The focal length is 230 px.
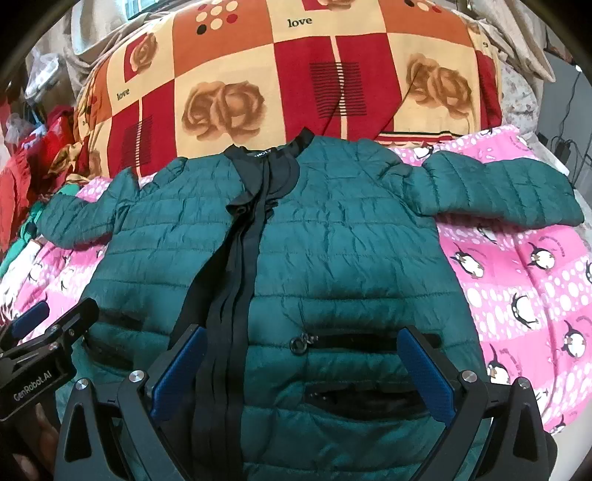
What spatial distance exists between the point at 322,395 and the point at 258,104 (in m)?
0.506

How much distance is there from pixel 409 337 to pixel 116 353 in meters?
0.246

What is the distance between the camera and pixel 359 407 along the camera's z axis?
0.133 metres

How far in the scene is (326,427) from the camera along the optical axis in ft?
0.416

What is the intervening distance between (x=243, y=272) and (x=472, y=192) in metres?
0.290

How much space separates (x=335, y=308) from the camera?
0.594ft

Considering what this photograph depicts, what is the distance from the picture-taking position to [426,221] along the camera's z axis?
24.0cm

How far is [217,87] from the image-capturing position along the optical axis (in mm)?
377

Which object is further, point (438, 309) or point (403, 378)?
point (438, 309)

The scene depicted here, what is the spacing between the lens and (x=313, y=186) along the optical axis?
0.999 feet

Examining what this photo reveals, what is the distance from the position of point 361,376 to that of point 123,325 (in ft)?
0.751

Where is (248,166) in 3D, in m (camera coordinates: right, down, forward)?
(-0.080, -0.156, 0.343)

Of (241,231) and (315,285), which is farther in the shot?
(241,231)

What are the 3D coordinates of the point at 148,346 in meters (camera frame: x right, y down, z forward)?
(-0.134, 0.075, 0.163)

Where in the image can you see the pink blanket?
(525, 296)

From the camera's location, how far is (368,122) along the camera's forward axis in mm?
392

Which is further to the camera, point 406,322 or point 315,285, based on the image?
point 315,285

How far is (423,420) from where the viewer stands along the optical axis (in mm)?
119
